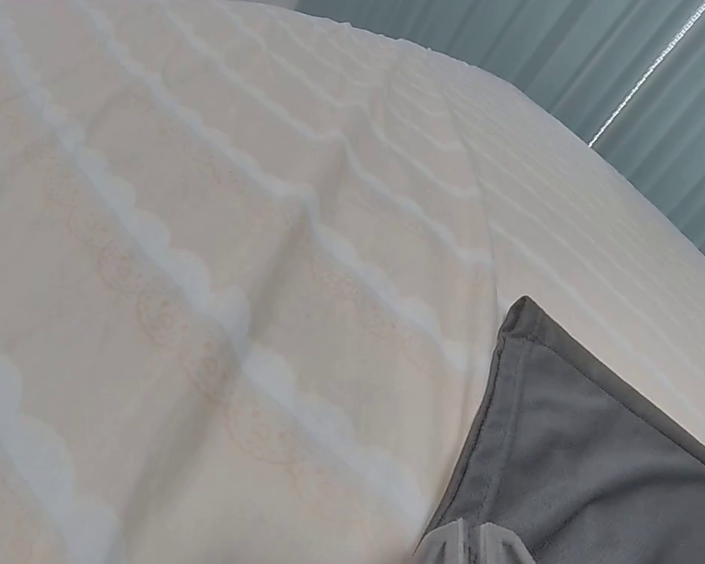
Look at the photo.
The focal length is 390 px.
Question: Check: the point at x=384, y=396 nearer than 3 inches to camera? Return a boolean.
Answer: false

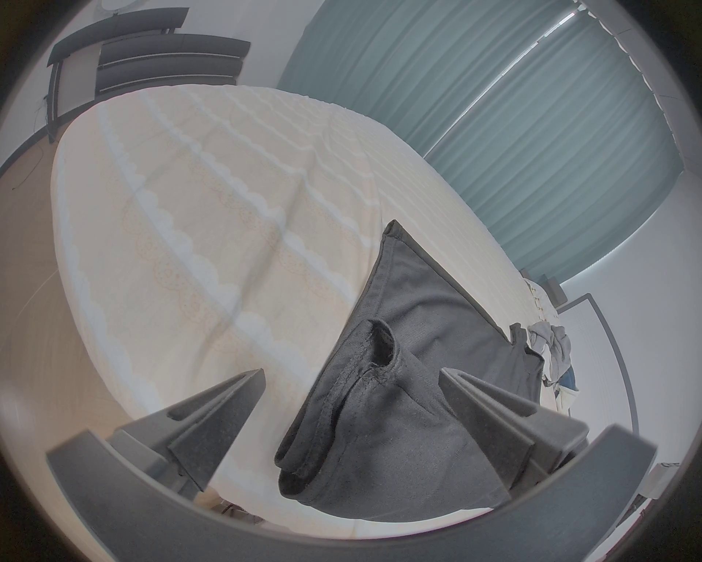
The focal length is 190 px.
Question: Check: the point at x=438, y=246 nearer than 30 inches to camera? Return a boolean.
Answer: true

